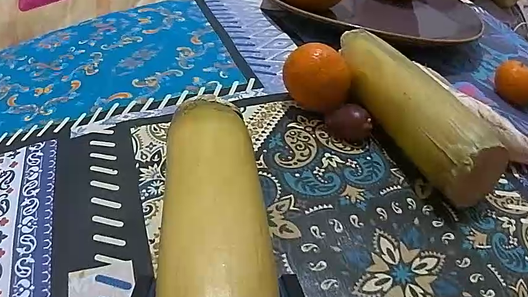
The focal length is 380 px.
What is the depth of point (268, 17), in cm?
28.4
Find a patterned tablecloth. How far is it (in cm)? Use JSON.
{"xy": [404, 261], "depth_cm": 13.2}
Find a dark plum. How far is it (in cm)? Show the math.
Position in the image: (349, 118)
Edges: (339, 107), (361, 144)
Apparent size = sqrt((361 - 339)^2 + (144 - 107)^2) = 43 px
Physical size: about 2.1 cm
Depth = focal length * physical size / apparent size = 380 * 2.1 / 43 = 18.6 cm
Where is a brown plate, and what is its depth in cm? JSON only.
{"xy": [423, 22], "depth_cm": 27.6}
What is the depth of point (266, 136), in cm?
18.7
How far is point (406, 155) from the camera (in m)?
0.162
